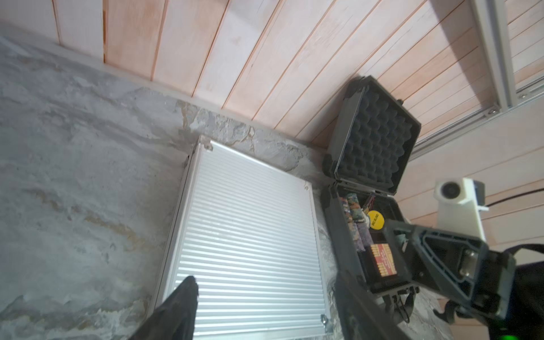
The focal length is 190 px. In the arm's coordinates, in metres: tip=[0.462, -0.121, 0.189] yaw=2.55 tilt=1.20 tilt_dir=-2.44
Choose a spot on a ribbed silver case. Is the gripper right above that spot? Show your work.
Ribbed silver case: pixel (242, 241)
Where the gripper would land: (180, 306)
Offset right in the picture ≈ 0.037 m
Offset up in the picture ≈ 0.054 m
Picture right, in the arm's axes = (cos(yaw), sin(yaw)) = (cos(2.55), sin(2.55)) = (-0.830, 0.558)
Picture up, in the arm's axes = (-sin(yaw), cos(yaw)) = (-0.558, -0.830)
Move = offset right * picture right + offset up * picture up = 0.037 * (-0.830, 0.558) + 0.054 * (-0.558, -0.830) = (-0.061, -0.024) m
New position = tip + move = (0.462, -0.121) + (-0.061, -0.024) = (0.401, -0.145) m
Length of the move = sqrt((-0.061)^2 + (-0.024)^2) = 0.066 m
Lined up (within 0.02 m)? 0.066 >= 0.02, so no
